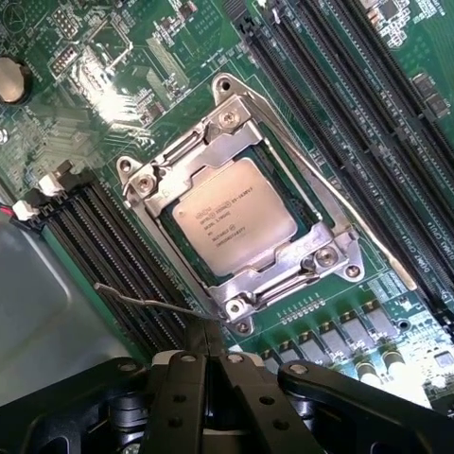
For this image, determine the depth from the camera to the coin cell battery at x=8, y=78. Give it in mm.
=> Approx. 173 millimetres.
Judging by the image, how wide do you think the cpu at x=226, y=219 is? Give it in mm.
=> Approx. 43 millimetres.
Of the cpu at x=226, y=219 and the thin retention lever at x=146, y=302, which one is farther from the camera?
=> The thin retention lever.
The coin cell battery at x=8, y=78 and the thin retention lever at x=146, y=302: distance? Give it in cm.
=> Approx. 12.6 centimetres.
